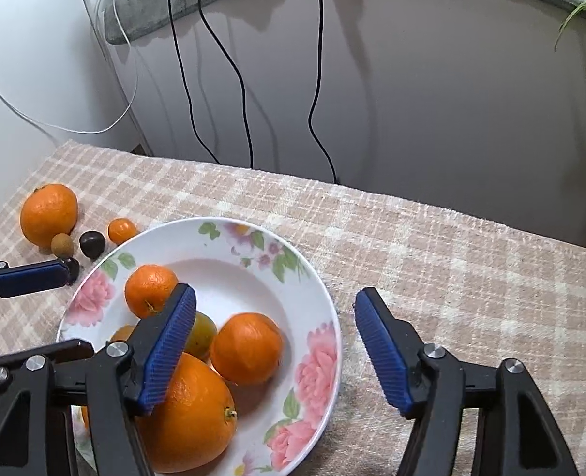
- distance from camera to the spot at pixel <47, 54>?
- 30.7 centimetres
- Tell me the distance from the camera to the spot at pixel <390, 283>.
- 18.7 centimetres
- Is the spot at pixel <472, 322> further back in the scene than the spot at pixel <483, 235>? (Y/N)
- N
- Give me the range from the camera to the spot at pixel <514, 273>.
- 17.2 centimetres
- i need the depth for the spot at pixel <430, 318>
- 16.7 centimetres
